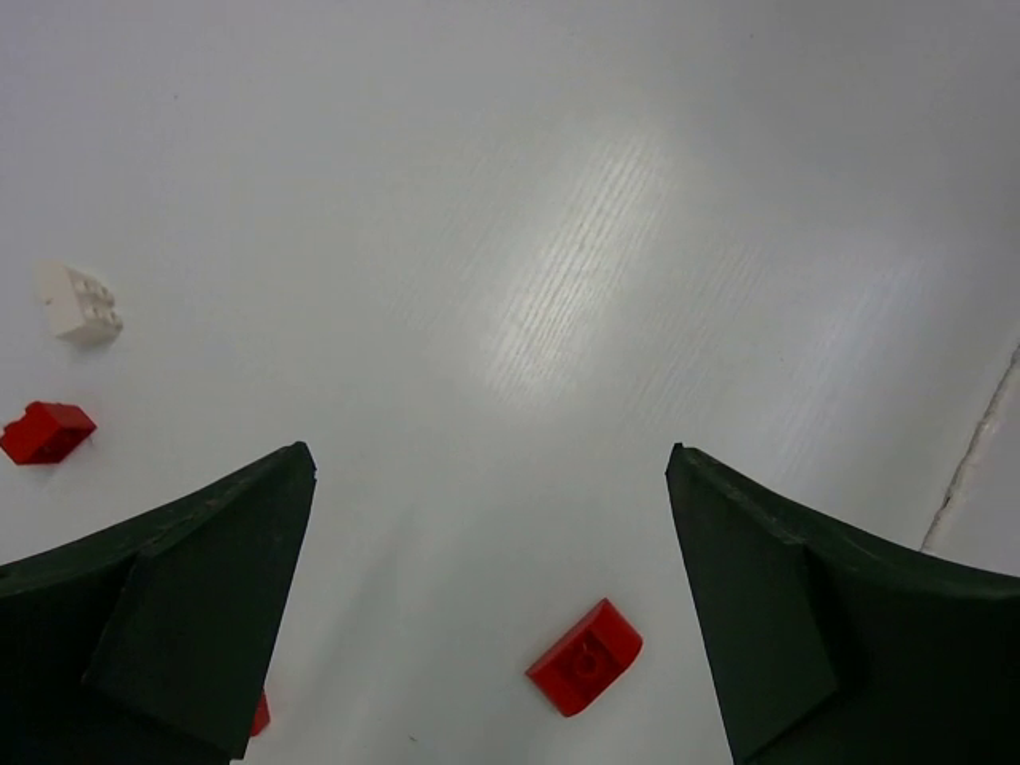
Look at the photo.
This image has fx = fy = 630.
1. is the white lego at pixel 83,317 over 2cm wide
Yep
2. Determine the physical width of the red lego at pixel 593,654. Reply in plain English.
The physical width of the red lego at pixel 593,654 comes out to 3.5cm.
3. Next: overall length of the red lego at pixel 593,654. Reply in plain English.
The true length of the red lego at pixel 593,654, not its pixel size, is 5.9cm.
